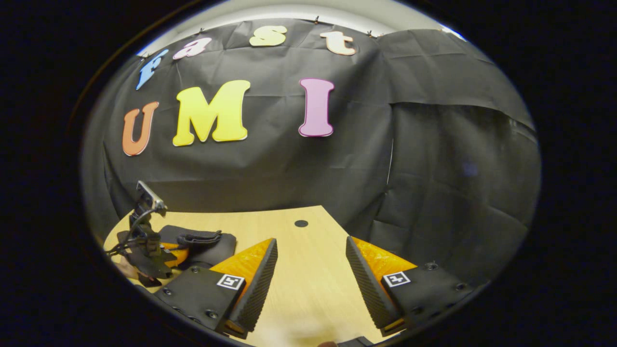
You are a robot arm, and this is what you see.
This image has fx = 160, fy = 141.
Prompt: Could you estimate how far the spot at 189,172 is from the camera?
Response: about 59.0 centimeters

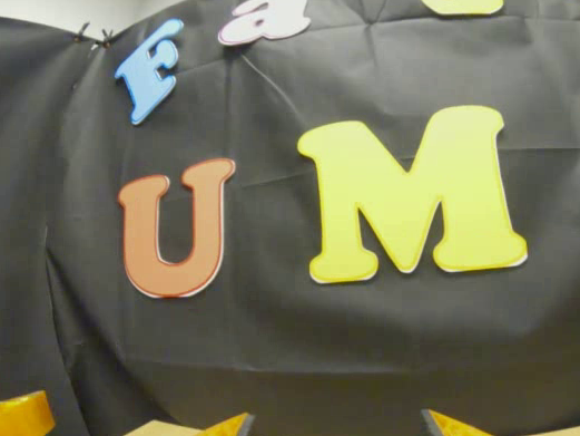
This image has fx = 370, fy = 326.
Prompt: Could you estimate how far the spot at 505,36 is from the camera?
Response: about 52.5 centimeters

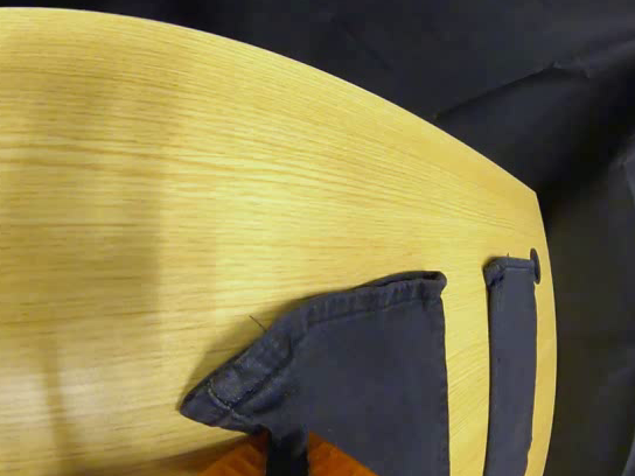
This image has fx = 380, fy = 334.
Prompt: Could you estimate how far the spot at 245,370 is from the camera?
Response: about 13.3 centimeters

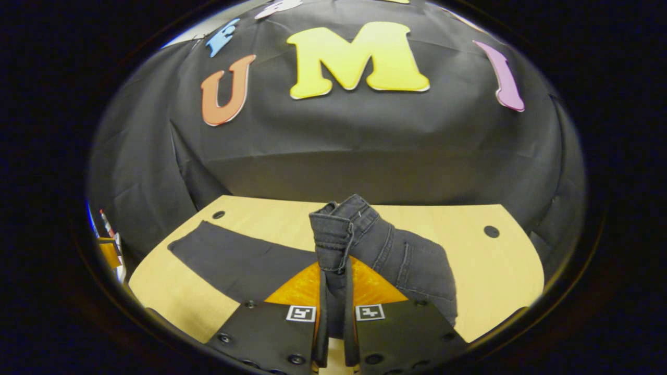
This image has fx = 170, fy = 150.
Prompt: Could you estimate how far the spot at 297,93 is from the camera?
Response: about 39.3 centimeters

